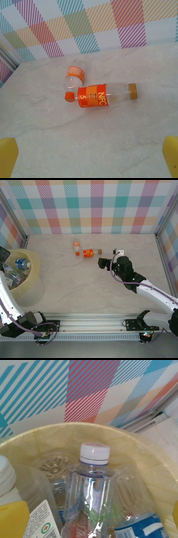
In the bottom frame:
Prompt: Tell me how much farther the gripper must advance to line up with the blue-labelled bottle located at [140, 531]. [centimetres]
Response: 4.5 centimetres

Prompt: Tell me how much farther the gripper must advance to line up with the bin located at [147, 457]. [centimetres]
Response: 10.7 centimetres

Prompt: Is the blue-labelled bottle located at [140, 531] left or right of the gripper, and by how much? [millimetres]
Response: right: 46 millimetres

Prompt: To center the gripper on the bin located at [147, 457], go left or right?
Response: right

